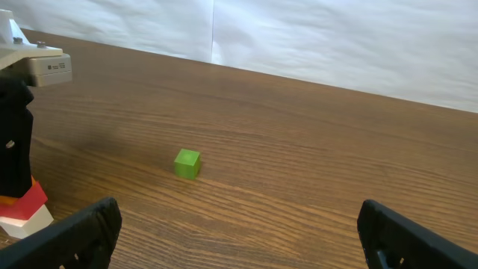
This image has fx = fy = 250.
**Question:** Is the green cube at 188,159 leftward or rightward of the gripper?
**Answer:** Left.

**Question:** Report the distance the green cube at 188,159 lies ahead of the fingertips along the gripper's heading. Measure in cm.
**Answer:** Roughly 19.4 cm.

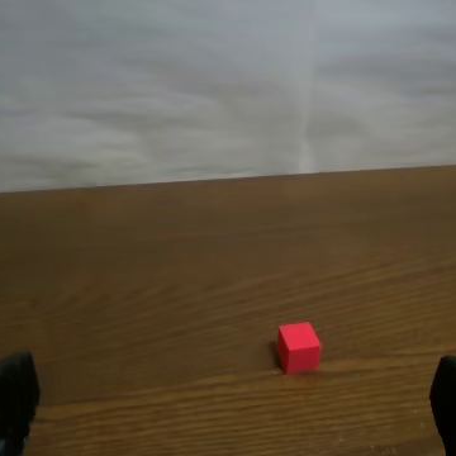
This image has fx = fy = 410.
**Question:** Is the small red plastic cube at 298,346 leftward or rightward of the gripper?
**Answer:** Right.

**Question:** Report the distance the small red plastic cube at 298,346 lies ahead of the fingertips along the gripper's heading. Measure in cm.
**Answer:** Roughly 16.9 cm.

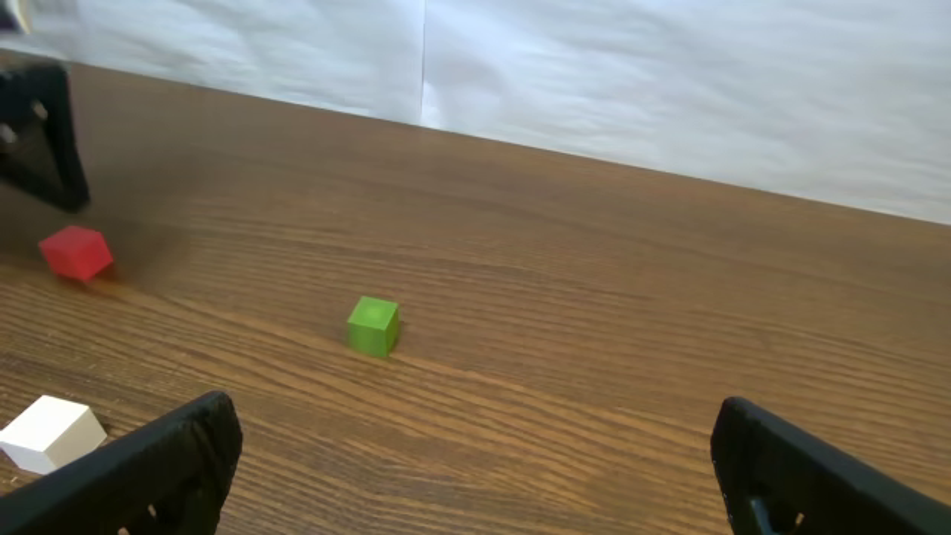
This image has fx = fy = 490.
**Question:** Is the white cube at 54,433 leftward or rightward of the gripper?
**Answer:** Left.

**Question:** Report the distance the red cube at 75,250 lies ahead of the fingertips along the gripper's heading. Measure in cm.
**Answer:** Roughly 23.2 cm.

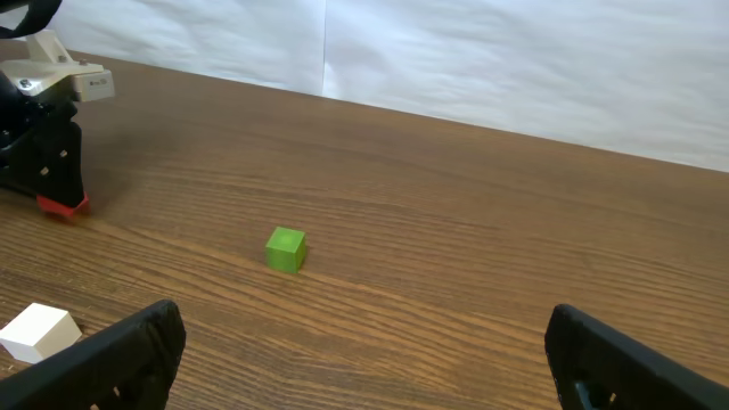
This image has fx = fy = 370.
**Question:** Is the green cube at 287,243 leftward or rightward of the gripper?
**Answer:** Left.

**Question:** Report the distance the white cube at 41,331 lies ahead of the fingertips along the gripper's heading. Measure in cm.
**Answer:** Roughly 8.9 cm.

